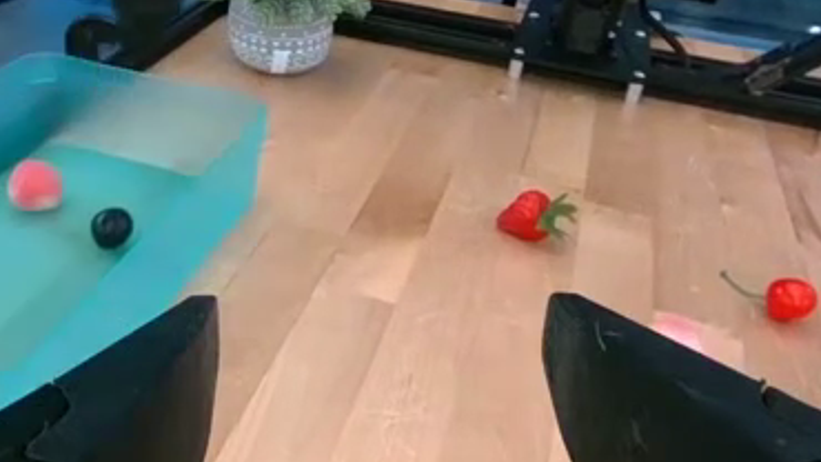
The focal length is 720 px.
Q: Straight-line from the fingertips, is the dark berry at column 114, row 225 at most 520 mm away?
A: Yes
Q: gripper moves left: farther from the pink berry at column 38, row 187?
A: No
